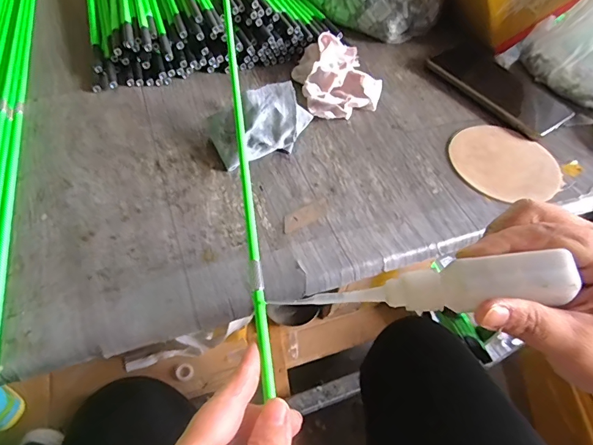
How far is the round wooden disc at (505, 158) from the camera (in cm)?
41.2
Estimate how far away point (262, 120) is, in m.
0.355
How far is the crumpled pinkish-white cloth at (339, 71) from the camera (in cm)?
44.3
